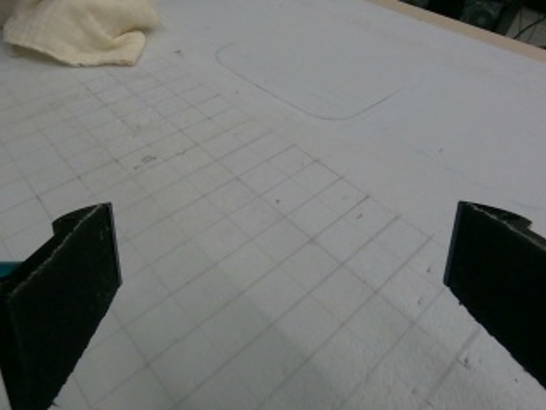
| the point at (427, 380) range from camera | 14.6cm |
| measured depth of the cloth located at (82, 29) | 29.6cm |
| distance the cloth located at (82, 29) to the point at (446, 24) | 35.6cm |
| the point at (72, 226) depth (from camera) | 7.7cm |
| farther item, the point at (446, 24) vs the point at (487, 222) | the point at (446, 24) |
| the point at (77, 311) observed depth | 7.3cm |
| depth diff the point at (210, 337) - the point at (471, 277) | 5.5cm |
